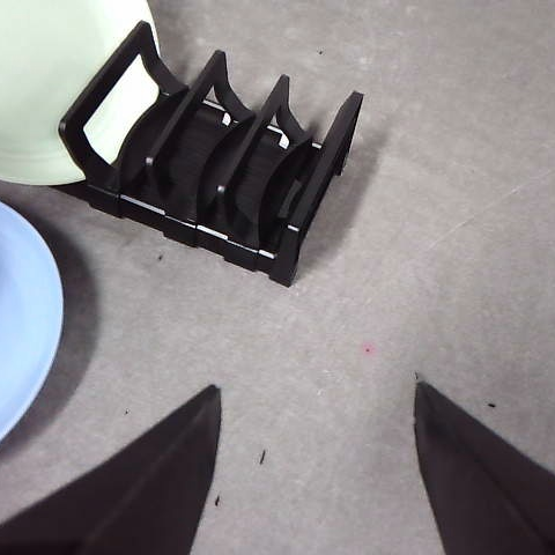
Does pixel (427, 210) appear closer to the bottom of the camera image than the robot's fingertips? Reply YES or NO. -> NO.
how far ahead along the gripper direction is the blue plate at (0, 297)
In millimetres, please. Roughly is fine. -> 206
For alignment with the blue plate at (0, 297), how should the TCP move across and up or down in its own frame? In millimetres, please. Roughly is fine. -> left by 204, then down by 63
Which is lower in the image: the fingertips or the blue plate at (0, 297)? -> The fingertips.
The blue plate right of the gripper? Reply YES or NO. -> NO.
